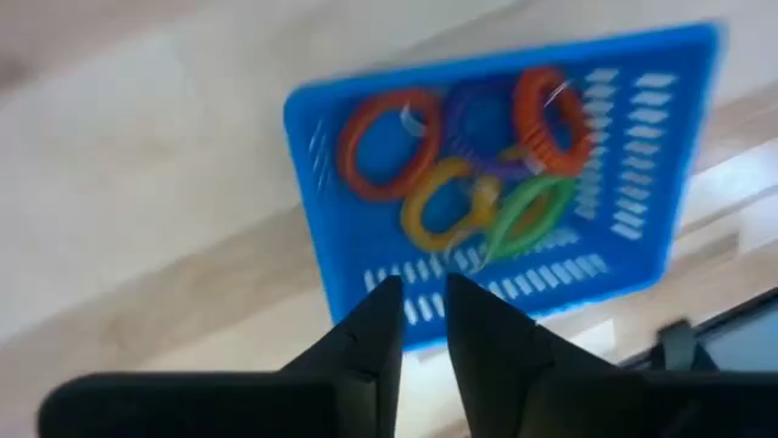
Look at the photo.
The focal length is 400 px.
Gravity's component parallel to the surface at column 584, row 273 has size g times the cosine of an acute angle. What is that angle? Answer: about 15°
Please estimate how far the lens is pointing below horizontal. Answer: about 61°
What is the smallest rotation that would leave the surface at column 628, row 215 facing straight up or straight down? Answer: about 77°
